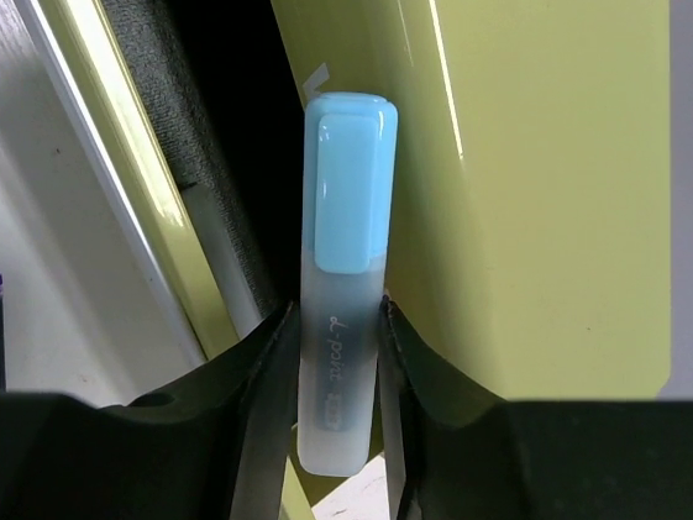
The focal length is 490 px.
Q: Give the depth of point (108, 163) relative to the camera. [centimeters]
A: 14.5
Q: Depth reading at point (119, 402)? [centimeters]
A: 29.5
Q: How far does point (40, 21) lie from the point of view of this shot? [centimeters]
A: 13.0
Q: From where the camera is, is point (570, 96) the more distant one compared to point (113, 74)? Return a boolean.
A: True
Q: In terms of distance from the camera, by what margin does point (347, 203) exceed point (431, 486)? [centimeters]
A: 6.5
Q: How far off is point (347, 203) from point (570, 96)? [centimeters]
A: 9.0
